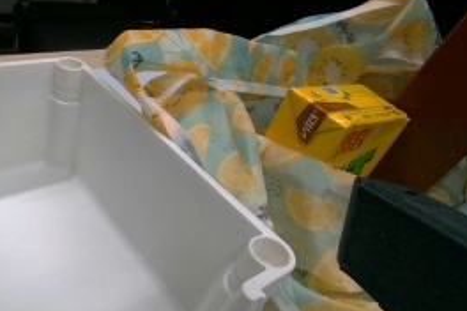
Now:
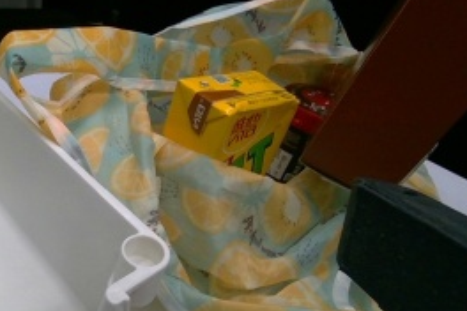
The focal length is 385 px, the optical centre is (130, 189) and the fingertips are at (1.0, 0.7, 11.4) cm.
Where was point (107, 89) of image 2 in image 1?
[205, 88]
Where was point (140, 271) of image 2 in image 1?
[271, 270]
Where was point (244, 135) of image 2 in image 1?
[351, 147]
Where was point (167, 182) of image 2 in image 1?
[269, 181]
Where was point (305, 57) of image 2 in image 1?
[397, 67]
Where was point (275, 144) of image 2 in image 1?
[375, 159]
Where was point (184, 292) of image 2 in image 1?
[295, 288]
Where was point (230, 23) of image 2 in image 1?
[319, 34]
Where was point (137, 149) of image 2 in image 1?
[242, 146]
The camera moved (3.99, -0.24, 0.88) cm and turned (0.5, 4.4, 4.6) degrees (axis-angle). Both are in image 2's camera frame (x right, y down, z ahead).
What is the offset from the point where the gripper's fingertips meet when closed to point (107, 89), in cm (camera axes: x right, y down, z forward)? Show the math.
In image 1: (205, 88)
Lens distortion: small
Without the rotation = (205, 88) rotated by (-0.5, -4.4, -4.6) degrees = (167, 88)
Disparity in x = 167 - 107 = 60 px
Pixels from centre = 167 - 130 = 37 px
Depth = (focal length × move right - pixels from centre × move ahead) / disparity = (385 × 3.99 - 37 × 0.88) / 60 = (1536.15 - 32.56) / 60 = 1503.59 / 60 = 25.1 cm
Right of the camera = (x - centre x) × depth / focal length = (107 - 130) × 25.1 / 385 = -1.5 cm
Down from the camera = (y - centre y) × depth / focal length = (89 - 189) × 25.1 / 385 = -6.5 cm
From the fingertips = (right, down, depth) - fingertips = (-1.5, -6.5, 25.1) - (1.0, 0.7, 11.4) = (-2.5, -7.2, 13.7) cm
Between the fingers? no
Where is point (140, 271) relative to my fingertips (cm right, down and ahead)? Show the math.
In image 1: (271, 270)
Lens distortion: small
Without the rotation = (271, 270) rotated by (-0.5, -4.4, -4.6) degrees = (245, 261)
Disparity in x = 245 - 140 = 105 px
Pixels from centre = 245 - 130 = 115 px
Depth = (focal length × move right - pixels from centre × move ahead) / disparity = (385 × 3.99 - 115 × 0.88) / 105 = (1536.15 - 101.2) / 105 = 1434.95 / 105 = 13.7 cm
Right of the camera = (x - centre x) × depth / focal length = (140 - 130) × 13.7 / 385 = 0.4 cm
Down from the camera = (y - centre y) × depth / focal length = (271 - 189) × 13.7 / 385 = 2.9 cm
From the fingertips = (right, down, depth) - fingertips = (0.4, 2.9, 13.7) - (1.0, 0.7, 11.4) = (-0.6, 2.2, 2.3) cm
Between the fingers? no
